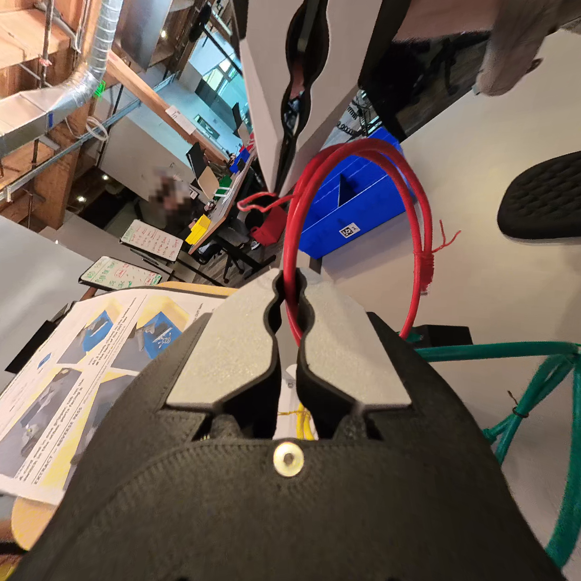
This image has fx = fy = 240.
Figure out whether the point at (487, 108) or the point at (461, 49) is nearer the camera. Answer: the point at (487, 108)
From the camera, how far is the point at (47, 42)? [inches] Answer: 99.3 in
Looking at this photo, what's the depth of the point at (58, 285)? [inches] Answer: 142.3 in
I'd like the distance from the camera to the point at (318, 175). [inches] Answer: 4.4 in
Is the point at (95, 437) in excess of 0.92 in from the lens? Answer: yes
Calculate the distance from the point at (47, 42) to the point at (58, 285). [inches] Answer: 113.3 in
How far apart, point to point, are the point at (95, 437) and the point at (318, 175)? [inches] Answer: 4.7 in
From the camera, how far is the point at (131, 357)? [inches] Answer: 13.9 in
